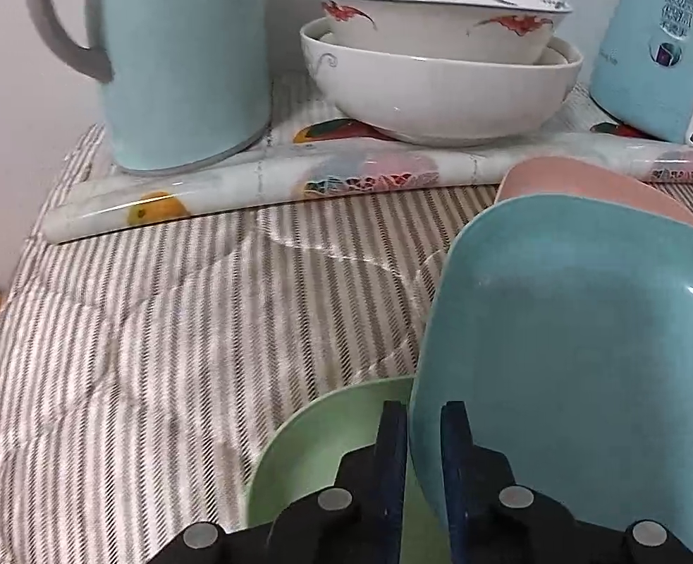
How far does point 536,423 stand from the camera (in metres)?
0.129

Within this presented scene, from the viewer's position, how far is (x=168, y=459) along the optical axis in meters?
0.159

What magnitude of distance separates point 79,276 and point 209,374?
0.115 meters

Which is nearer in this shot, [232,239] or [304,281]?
[304,281]

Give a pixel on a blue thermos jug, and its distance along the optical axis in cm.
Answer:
(182, 25), 20.7 cm

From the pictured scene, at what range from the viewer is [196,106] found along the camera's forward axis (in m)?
0.245

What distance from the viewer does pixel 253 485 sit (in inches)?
4.95

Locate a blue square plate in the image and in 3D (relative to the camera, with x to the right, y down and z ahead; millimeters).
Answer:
(591, 364), at (91, 31, 141)

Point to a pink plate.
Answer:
[584,181]

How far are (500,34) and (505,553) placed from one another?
0.775 ft

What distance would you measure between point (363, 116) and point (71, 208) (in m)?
0.193

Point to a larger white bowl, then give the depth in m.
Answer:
(443, 96), 0.213 m

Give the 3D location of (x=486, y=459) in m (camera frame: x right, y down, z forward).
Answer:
(0.029, 0.038, 0.083)

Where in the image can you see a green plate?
[323,449]

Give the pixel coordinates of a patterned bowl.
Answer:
(436, 18)

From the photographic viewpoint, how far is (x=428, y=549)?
0.129m

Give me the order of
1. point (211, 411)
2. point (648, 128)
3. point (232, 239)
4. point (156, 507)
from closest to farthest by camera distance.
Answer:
point (156, 507) < point (211, 411) < point (232, 239) < point (648, 128)

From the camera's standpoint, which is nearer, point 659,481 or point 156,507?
point 659,481

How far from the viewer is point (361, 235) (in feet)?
0.766

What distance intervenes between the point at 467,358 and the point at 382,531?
0.080 meters

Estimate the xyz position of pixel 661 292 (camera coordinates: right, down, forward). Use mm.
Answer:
(134, 3, 150)

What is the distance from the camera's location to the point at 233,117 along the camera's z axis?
0.267 metres

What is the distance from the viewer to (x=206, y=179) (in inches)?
9.23
